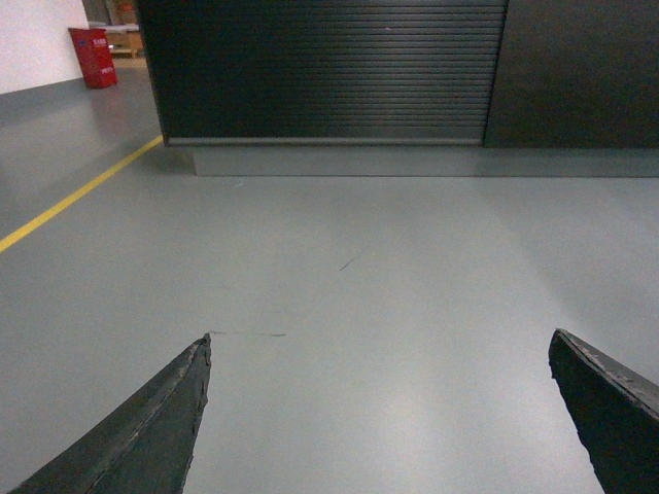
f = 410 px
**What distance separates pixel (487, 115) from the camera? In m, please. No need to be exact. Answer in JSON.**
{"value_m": 1.61}

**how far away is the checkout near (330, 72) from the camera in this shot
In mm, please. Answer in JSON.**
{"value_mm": 1572}

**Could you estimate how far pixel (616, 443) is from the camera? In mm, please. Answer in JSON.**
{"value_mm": 77}

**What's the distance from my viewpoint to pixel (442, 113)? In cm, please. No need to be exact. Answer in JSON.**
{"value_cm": 162}

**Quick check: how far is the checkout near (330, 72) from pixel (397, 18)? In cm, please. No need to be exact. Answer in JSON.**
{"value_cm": 30}

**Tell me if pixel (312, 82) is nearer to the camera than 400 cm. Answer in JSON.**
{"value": true}

